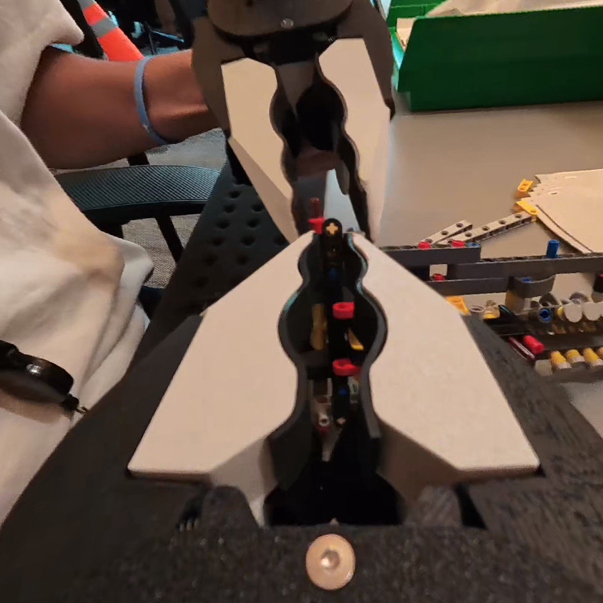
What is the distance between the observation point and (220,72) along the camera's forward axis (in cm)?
18.9

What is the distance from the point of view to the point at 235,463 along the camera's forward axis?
6.8 centimetres

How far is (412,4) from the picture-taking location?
1.827ft

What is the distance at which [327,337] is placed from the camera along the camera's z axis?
162mm

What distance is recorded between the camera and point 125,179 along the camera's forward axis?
0.47 meters

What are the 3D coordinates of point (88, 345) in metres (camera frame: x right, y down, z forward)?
(-0.120, 0.023, 0.249)

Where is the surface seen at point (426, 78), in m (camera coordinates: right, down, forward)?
(0.145, -0.259, 0.444)

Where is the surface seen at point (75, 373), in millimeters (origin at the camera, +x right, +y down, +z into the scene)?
(-119, 37, 235)

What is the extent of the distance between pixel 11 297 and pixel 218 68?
150 mm

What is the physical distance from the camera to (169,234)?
0.77m

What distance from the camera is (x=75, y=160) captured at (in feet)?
1.22

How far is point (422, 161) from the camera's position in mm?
397

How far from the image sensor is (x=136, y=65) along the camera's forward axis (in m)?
0.33
